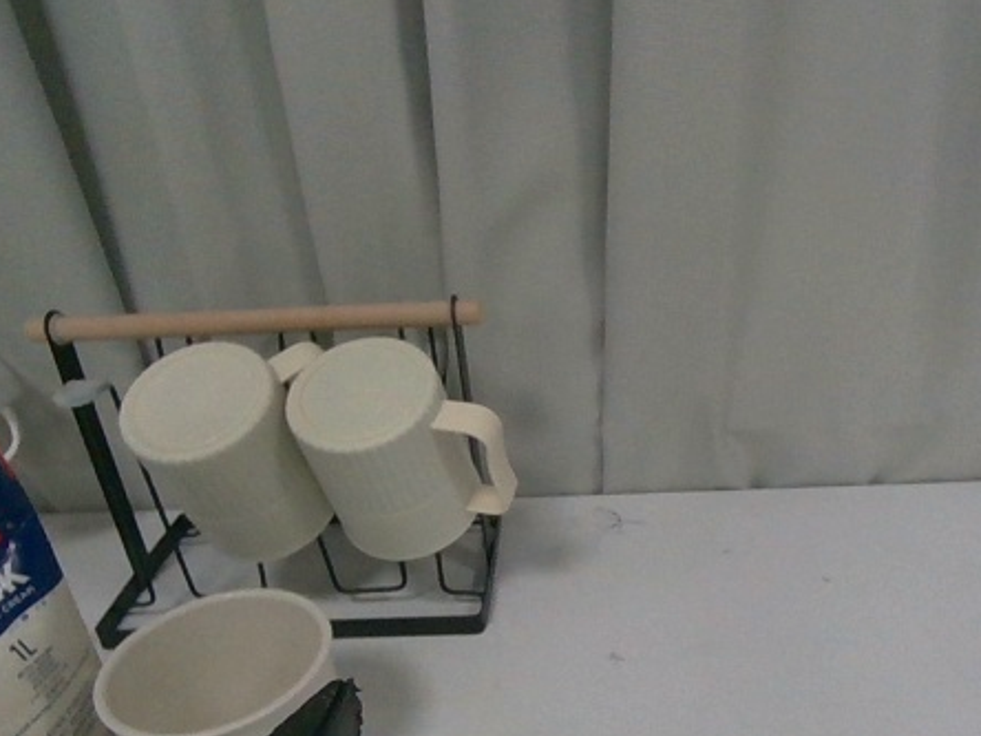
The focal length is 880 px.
What's the grasp width for the cup at <372, 416> (inches)? Roughly is fine. Answer: 3 inches.
What's the real length of the cup at <372, 416>, longest dimension (inches)? Roughly is fine. Answer: 5 inches.
